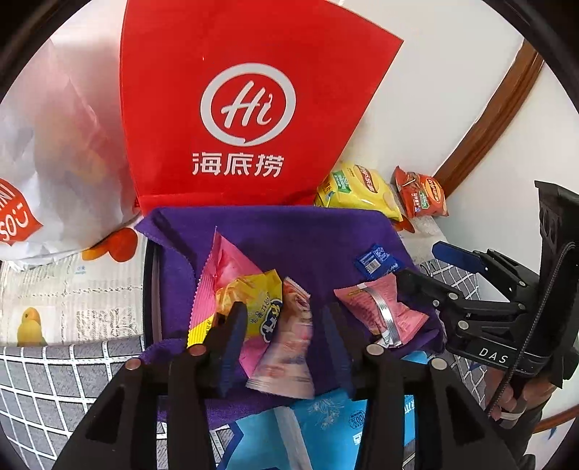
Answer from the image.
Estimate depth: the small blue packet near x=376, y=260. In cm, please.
28.5 centimetres
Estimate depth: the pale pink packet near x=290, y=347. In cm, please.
17.9 centimetres
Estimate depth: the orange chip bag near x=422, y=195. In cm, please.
42.2 centimetres
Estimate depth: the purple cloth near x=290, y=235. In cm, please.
28.3 centimetres
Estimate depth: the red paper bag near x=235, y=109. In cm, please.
15.9 centimetres
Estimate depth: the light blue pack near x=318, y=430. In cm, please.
11.9 centimetres
